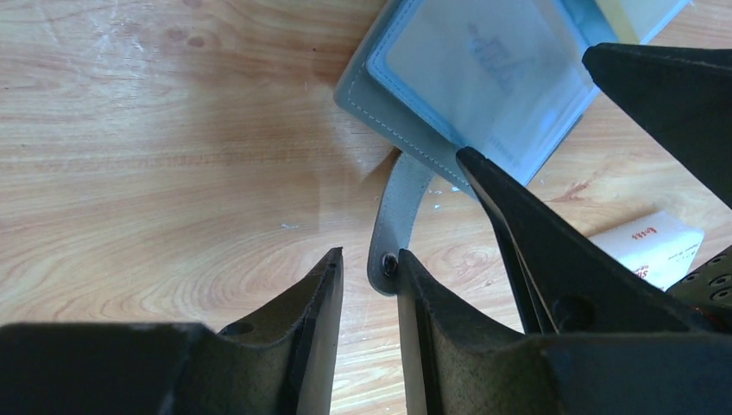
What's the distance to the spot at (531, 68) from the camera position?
14 centimetres
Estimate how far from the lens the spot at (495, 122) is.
14 centimetres
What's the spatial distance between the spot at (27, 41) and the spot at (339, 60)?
9 centimetres
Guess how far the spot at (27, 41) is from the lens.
10 centimetres
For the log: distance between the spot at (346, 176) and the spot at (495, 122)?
6 centimetres
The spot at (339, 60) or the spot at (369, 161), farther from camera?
The spot at (369, 161)
